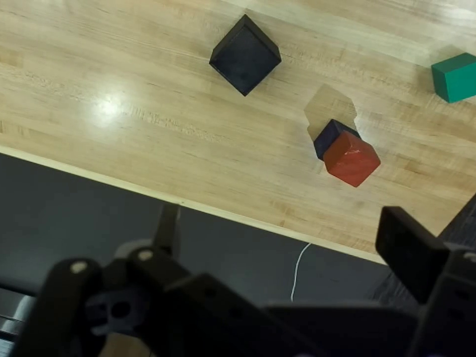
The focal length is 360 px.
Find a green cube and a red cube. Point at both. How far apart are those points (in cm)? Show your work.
Green cube: pixel (460, 71), depth ≈ 46.3 cm
Red cube: pixel (350, 157), depth ≈ 48.3 cm
Offset across the image ≈ 17.2 cm
Depth offset = 48.3 − 46.3 = 2.0 cm
Distance = √(offset across the image² + depth offset²) = √(17.2² + 2.0²) = 17.3 cm
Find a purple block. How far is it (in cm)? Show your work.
Location: (334, 128)
Edge pixels: (314, 147), (348, 127)
Size in pixels = √((348 − 314)² + (147 − 127)²) = 39 px
Actual size ≈ 5.7 cm
Distance from the camera = focal length × actual size ÷ size in pixels = 360 × 5.7 ÷ 39 = 52.6 cm
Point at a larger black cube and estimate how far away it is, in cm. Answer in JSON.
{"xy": [246, 56], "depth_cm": 45.7}
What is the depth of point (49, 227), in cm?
203.8
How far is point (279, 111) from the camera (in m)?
0.565
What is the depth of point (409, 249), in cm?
13.5
